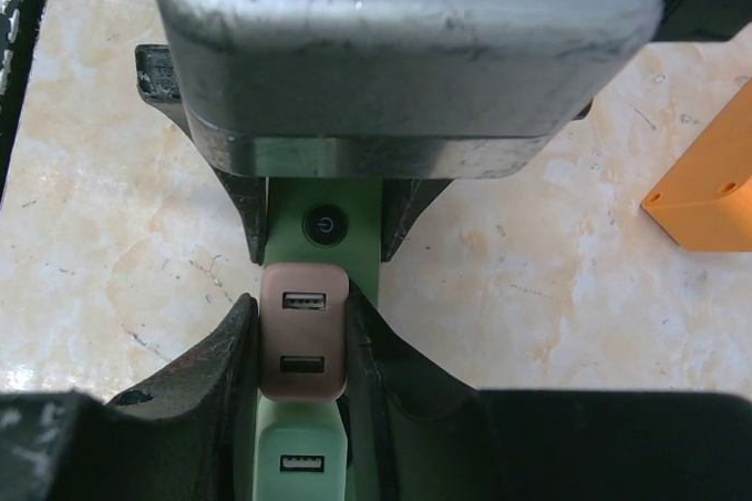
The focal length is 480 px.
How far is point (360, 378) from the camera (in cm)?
9.4
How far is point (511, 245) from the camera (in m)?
0.225
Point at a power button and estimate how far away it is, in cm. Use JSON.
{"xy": [327, 221], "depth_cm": 18.5}
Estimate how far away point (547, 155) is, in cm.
23.0
